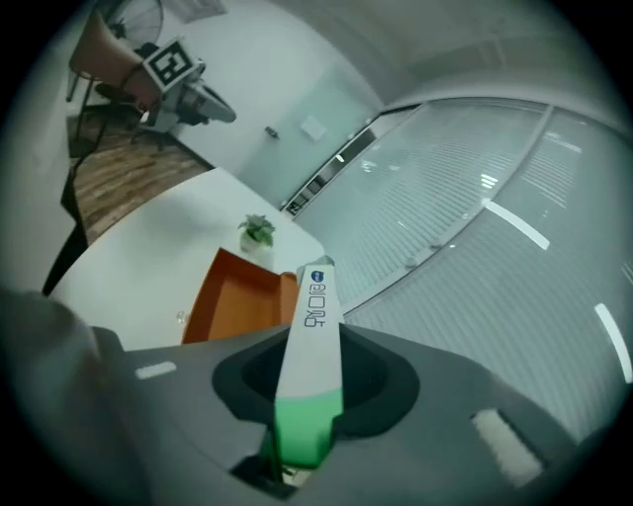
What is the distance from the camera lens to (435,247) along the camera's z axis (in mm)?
363

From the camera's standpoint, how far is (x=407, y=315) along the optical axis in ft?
1.131

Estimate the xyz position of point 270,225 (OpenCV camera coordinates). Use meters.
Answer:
(-0.113, -0.058, 0.347)

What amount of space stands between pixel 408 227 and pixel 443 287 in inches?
9.53

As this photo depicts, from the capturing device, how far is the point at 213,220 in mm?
326

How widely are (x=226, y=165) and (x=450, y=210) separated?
2340mm

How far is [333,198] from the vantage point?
1.038 metres

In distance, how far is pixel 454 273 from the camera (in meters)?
0.304

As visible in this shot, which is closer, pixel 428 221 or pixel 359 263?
pixel 428 221

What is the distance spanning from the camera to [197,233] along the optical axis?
0.891 feet

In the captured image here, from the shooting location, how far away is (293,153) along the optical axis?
1728 mm

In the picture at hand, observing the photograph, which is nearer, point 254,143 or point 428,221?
point 428,221

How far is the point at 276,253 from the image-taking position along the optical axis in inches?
17.29

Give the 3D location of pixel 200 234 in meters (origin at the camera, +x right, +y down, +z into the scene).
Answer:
(-0.256, -0.033, 0.276)

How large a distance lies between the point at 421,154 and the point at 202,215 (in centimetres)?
96.6

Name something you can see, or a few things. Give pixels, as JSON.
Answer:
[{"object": "bandage box", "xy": [312, 327]}, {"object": "orange box", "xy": [234, 303]}]

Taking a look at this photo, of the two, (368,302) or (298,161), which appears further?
(298,161)

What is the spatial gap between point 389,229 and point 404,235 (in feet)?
0.243
